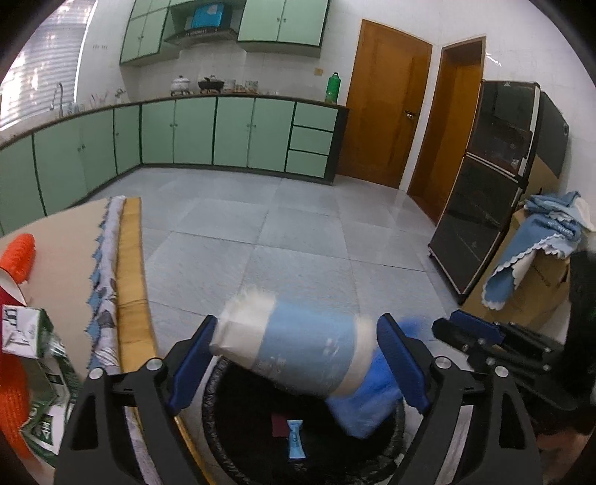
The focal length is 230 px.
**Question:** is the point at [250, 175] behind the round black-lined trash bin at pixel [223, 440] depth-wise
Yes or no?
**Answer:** yes

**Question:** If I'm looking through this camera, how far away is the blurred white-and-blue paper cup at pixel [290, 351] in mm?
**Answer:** about 95 mm

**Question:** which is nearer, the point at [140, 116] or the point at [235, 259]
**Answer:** the point at [235, 259]

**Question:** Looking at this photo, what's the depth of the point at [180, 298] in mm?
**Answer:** about 780 mm

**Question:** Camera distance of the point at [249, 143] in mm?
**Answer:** about 1895 mm

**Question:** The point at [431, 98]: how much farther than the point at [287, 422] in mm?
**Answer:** about 1352 mm

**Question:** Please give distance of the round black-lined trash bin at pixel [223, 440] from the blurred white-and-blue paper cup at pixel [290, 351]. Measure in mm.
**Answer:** about 303 mm

